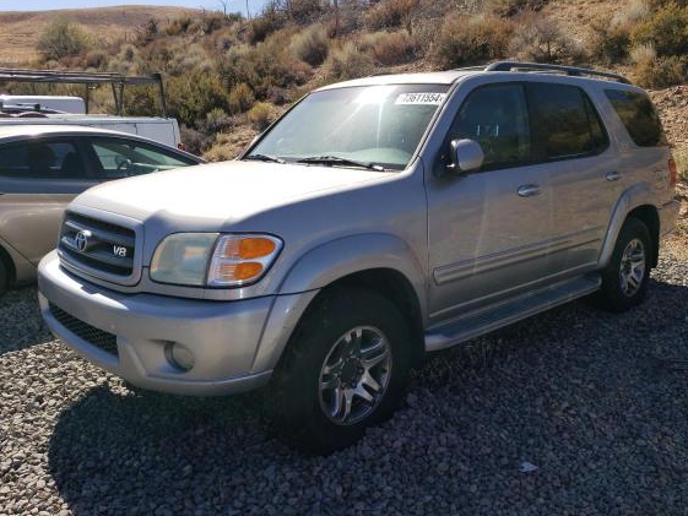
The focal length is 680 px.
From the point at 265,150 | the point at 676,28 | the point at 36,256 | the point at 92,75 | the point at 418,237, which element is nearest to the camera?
the point at 418,237

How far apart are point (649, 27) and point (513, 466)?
13.7m

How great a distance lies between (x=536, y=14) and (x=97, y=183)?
15.9m

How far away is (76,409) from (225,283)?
5.21 ft

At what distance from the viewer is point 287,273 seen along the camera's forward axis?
10.2 ft

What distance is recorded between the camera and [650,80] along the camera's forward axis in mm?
13315

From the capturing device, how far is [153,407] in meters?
3.97

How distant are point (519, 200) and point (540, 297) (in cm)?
76

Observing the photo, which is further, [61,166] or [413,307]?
[61,166]

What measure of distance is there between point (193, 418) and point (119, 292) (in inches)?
36.1

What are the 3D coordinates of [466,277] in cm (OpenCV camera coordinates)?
(73, 12, 401)

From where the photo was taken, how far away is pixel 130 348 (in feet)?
10.3

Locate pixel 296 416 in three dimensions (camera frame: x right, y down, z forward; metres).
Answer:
(-0.23, 0.75, 3.23)

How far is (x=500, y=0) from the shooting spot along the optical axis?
20917 millimetres

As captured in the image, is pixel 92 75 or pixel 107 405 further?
pixel 92 75

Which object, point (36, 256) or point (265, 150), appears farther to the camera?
point (36, 256)

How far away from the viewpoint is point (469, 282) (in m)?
4.04

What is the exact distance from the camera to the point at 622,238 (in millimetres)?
5393

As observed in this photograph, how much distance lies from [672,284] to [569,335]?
1892 mm

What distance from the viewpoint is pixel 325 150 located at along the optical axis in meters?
4.24

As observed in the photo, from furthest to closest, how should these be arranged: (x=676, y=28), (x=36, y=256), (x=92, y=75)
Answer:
(x=676, y=28) > (x=92, y=75) > (x=36, y=256)

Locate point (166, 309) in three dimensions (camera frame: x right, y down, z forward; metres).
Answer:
(-0.80, 0.23, 3.06)

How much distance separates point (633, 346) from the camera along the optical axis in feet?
16.0
